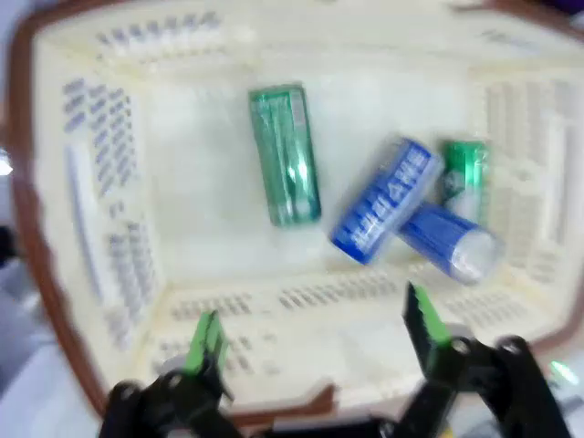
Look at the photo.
the cans at (383, 211) camera range (m)	0.31
front-most of the spot at (450, 396), the spot at (528, 213)	spot at (450, 396)
depth reading for the spot at (201, 22) (m)	0.16
3D distance between the spot at (507, 366) and the cans at (383, 211) (m)	0.24
depth reading for the spot at (317, 54) (m)	0.28
farther from lens, the spot at (223, 142) or the spot at (507, 366)	spot at (223, 142)
sensor-to-spot at (413, 182) distance (m)	0.30
